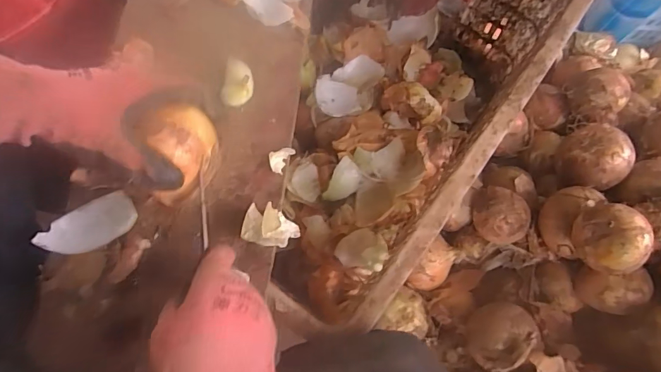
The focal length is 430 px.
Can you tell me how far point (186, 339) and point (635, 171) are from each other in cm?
61.8

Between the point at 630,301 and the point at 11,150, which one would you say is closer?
the point at 11,150

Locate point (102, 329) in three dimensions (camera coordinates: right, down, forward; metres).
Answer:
(-0.196, 0.123, 0.367)

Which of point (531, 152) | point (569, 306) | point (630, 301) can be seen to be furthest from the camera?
point (531, 152)

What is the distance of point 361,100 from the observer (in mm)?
660

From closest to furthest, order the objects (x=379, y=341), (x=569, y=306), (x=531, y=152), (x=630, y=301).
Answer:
(x=379, y=341), (x=630, y=301), (x=569, y=306), (x=531, y=152)

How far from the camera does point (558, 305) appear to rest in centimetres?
56.5

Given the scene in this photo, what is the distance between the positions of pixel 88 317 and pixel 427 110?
0.482 metres

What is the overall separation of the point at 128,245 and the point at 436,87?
0.519m

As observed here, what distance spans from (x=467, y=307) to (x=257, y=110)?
0.395 m

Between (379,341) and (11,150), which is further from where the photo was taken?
(11,150)

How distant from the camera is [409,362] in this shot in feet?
1.021

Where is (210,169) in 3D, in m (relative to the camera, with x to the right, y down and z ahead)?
(-0.101, -0.014, 0.362)

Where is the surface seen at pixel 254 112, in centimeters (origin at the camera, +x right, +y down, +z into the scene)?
(-7.5, -7.3, 42.5)

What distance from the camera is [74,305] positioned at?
37.5cm

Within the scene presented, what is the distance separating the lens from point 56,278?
14.62 inches

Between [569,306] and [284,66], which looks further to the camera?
[569,306]

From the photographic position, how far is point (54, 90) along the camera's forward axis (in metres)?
0.293

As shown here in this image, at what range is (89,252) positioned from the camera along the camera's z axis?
1.251 ft

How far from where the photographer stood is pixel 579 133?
0.591 metres

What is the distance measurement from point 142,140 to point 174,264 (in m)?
0.123

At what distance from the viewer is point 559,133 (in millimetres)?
676

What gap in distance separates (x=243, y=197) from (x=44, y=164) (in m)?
0.192
